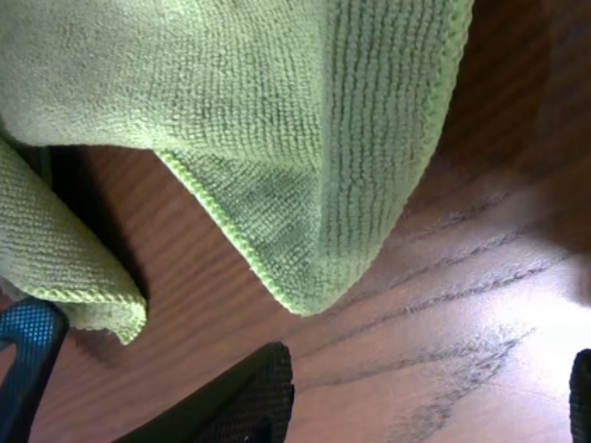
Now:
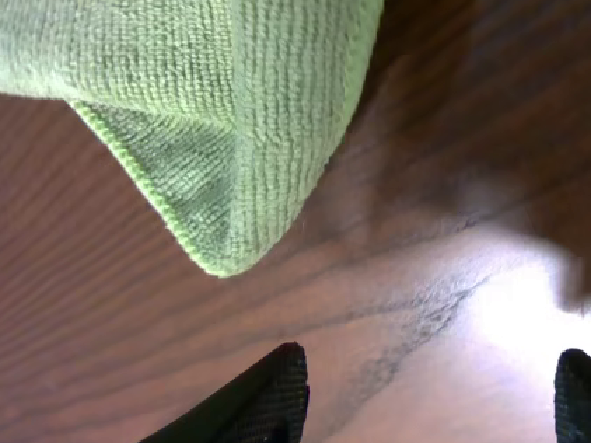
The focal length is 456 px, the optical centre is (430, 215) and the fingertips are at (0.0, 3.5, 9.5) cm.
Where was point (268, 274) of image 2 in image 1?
[326, 323]
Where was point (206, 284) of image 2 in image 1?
[268, 333]
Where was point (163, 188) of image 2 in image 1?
[246, 232]
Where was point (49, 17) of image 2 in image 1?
[157, 78]
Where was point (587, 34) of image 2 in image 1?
out of view
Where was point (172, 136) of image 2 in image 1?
[253, 183]
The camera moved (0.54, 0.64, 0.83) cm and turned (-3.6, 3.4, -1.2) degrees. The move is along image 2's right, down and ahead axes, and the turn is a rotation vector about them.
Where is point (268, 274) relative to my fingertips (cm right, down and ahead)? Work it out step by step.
Same point in image 1: (326, 323)
Lens distortion: small
Corrected for the turn = (326, 323) rotated by (3.6, -3.4, 1.2) degrees = (297, 292)
Disparity in x = 297 − 268 = 29 px
Pixels from centre = 297 − 430 = -133 px
Depth = (focal length × move right − pixels from centre × move ahead) / disparity = (456 × 0.54 − (-133) × 0.83) / 29 = (246.24 − (-110.39)) / 29 = 356.63 / 29 = 12.3 cm
Right of the camera = (x − centre x) × depth / focal length = (268 − 430) × 12.3 / 456 = -4.4 cm
Down from the camera = (y − centre y) × depth / focal length = (274 − 215) × 12.3 / 456 = 1.6 cm
From the fingertips = (right, down, depth) − fingertips = (-4.4, 1.6, 12.3) − (0.0, 3.5, 9.5) = (-4.4, -1.9, 2.8) cm
Between the fingers? no
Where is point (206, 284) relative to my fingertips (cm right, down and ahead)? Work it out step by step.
Same point in image 1: (268, 333)
Lens distortion: small
Corrected for the turn = (268, 333) rotated by (3.6, -3.4, 1.2) degrees = (237, 302)
Disparity in x = 237 − 206 = 31 px
Pixels from centre = 237 − 430 = -193 px
Depth = (focal length × move right − pixels from centre × move ahead) / disparity = (456 × 0.54 − (-193) × 0.83) / 31 = (246.24 − (-160.19)) / 31 = 406.43 / 31 = 13.1 cm
Right of the camera = (x − centre x) × depth / focal length = (206 − 430) × 13.1 / 456 = -6.4 cm
Down from the camera = (y − centre y) × depth / focal length = (284 − 215) × 13.1 / 456 = 2.0 cm
From the fingertips = (right, down, depth) − fingertips = (-6.4, 2.0, 13.1) − (0.0, 3.5, 9.5) = (-6.4, -1.5, 3.6) cm
Between the fingers? no
